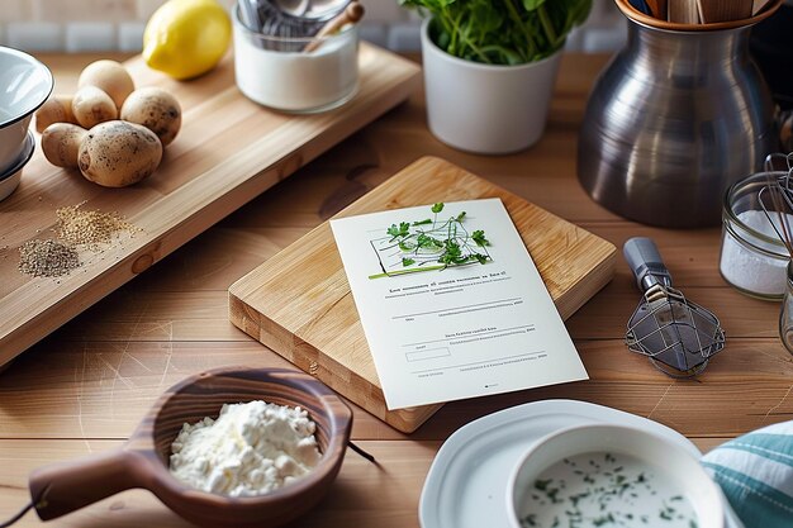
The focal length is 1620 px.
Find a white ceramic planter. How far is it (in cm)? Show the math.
Position in the image: (485, 100)
Endpoints: (425, 86), (547, 113)
Span in pixels = √((547 − 425)² + (113 − 86)²) = 125 px
Real span ≈ 11.1 cm
Depth = focal length × real span ÷ span in pixels = 1620 × 11.1 ÷ 125 = 143.9 cm
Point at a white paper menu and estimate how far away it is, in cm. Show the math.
Position in the image: (452, 303)
Endpoints: (336, 219), (566, 381)
Span in pixels = √((566 − 336)² + (381 − 219)²) = 281 px
Real span ≈ 21.6 cm
Depth = focal length × real span ÷ span in pixels = 1620 × 21.6 ÷ 281 = 124.5 cm
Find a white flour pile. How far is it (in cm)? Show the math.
Position in the image: (246, 450)
Endpoints: (171, 461), (314, 438)
Span in pixels = √((314 − 171)² + (461 − 438)²) = 145 px
Real span ≈ 9.6 cm
Depth = focal length × real span ÷ span in pixels = 1620 × 9.6 ÷ 145 = 107.3 cm
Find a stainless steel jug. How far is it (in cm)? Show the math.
Position in the image: (674, 125)
Endpoints: (616, 212), (750, 19)
Span in pixels = √((750 − 616)² + (212 − 19)²) = 235 px
Real span ≈ 19.2 cm
Depth = focal length × real span ÷ span in pixels = 1620 × 19.2 ÷ 235 = 132.4 cm
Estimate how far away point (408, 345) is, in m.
1.198
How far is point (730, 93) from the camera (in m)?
1.305
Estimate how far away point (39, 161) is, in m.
1.344
